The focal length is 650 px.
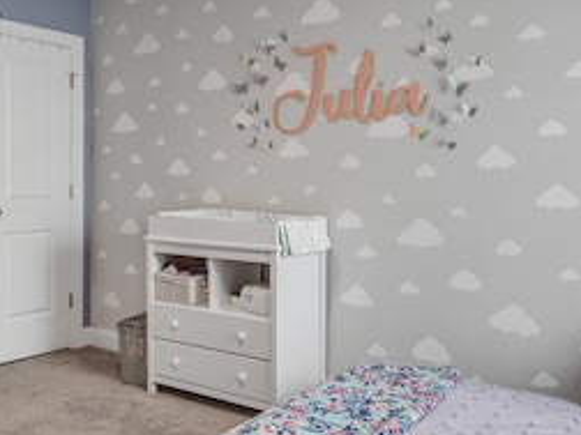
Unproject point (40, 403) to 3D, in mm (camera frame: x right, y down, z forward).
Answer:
(-1224, 909, 3207)

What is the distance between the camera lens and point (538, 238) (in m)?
2.62

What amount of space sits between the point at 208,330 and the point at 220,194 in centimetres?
80

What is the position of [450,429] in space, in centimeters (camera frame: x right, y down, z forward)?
(53, 70, 217)

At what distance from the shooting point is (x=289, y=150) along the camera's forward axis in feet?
10.9

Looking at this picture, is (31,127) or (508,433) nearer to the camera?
(508,433)

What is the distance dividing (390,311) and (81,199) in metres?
2.24

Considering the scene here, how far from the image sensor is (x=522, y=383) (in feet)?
8.77

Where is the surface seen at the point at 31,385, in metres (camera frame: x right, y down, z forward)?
(-1.38, 0.89, 3.49)

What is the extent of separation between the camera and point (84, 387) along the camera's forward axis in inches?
136

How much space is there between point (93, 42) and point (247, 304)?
2.19m

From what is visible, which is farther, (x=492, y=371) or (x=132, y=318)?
(x=132, y=318)

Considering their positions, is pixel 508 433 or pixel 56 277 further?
pixel 56 277

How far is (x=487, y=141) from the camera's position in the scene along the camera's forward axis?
272 cm

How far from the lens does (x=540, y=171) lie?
2.61 m

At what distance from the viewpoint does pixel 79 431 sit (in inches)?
113

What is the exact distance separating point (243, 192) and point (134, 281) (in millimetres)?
1053

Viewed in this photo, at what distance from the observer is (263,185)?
341cm

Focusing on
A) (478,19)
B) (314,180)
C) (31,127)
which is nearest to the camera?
(478,19)

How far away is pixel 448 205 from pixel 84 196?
96.9 inches

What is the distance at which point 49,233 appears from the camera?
13.3 ft

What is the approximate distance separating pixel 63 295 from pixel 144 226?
2.42ft

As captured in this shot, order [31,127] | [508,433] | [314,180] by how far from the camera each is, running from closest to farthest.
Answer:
1. [508,433]
2. [314,180]
3. [31,127]
